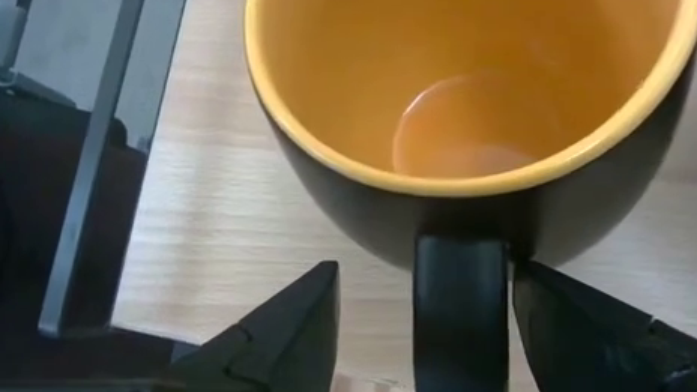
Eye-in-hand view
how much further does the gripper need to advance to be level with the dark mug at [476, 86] approx. 0.063 meters
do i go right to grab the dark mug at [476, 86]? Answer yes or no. yes
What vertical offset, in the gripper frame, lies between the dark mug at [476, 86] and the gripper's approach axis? up by 0.032 meters
